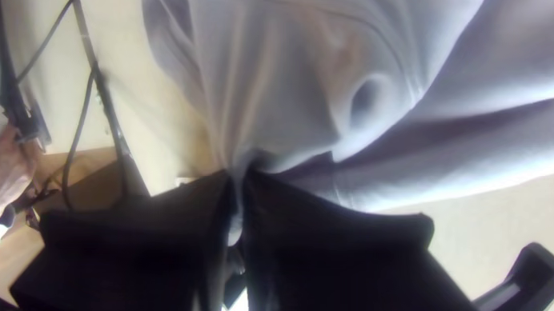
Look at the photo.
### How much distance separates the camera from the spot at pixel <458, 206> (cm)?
13.7 cm

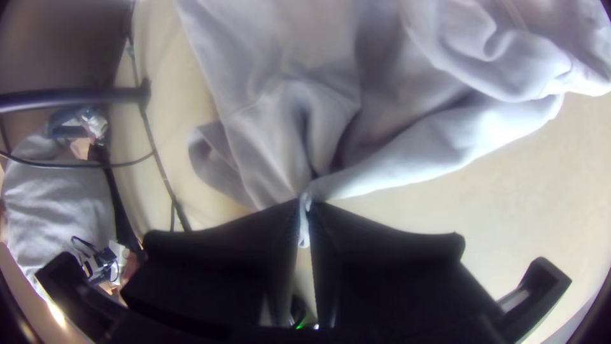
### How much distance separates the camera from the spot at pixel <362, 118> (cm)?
12.7 cm

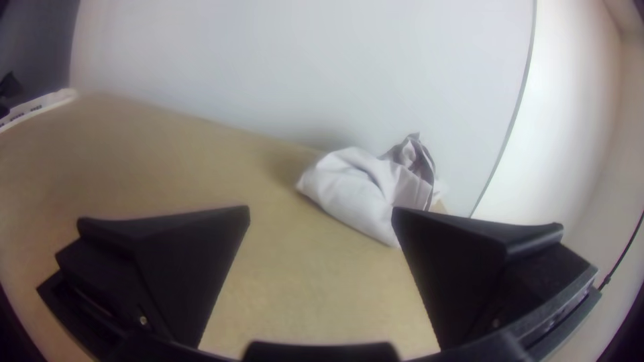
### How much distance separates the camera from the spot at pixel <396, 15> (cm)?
52.4 cm

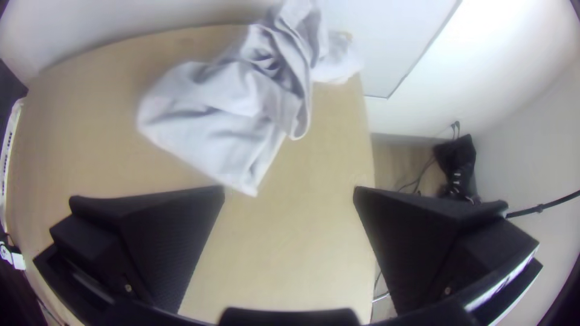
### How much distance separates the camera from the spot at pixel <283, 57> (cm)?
19.2 cm

